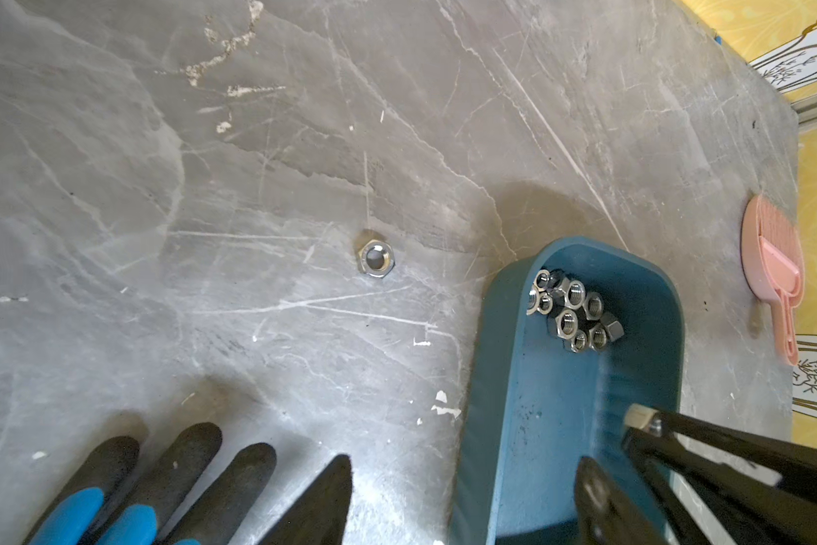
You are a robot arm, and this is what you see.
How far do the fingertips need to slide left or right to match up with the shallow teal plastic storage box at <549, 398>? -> 7.7 cm to the right.
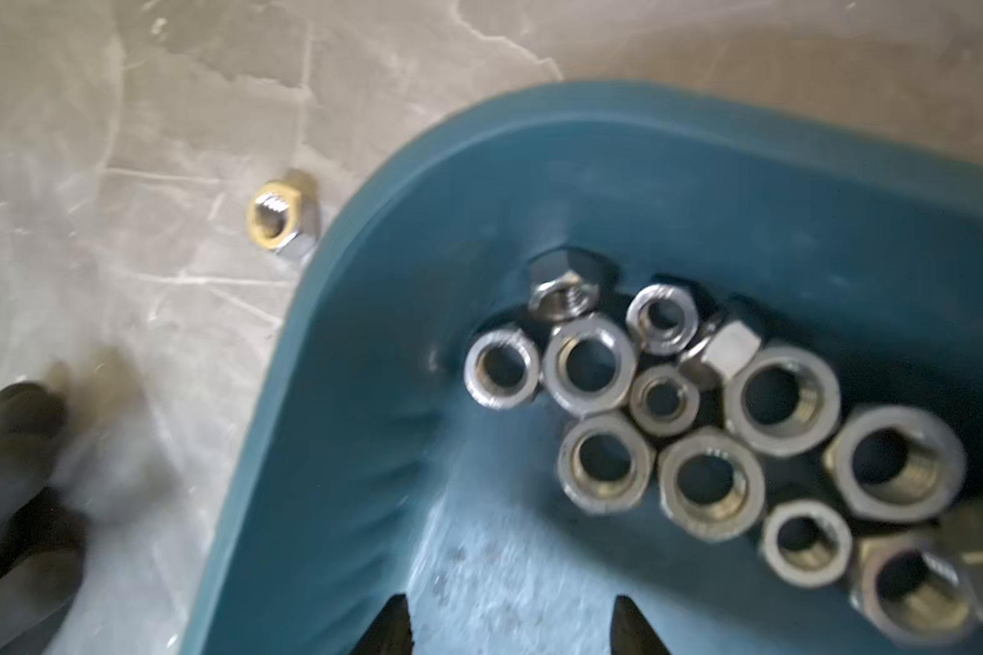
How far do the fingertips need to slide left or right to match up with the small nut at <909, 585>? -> 10.0 cm to the right.
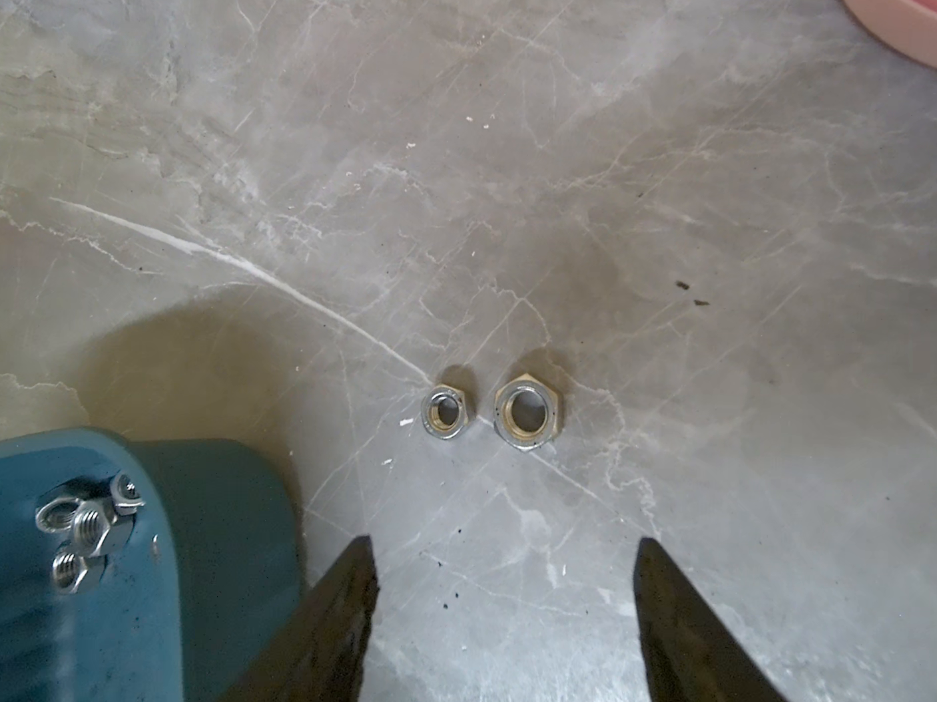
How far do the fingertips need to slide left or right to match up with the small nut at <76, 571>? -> 20.2 cm to the left.
